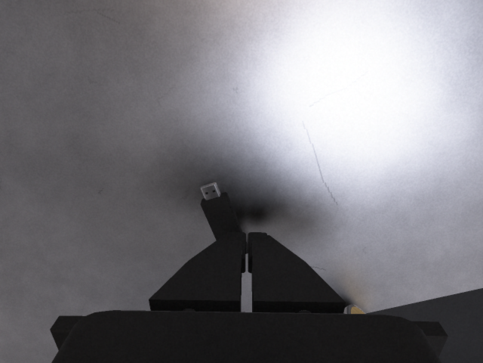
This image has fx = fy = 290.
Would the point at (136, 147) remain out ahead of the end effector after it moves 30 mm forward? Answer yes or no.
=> No.
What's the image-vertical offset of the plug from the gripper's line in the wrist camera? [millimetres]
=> You need 12 mm up.
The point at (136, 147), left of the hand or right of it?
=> I'm going with left.
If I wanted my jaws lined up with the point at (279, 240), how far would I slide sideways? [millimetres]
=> Estimate: 17 mm right.
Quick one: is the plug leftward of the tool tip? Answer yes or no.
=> Yes.
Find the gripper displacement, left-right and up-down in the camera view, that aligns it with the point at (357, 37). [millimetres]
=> Move 41 mm right and 88 mm up.
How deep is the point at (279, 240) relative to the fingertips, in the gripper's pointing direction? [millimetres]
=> 9 mm along the approach axis.
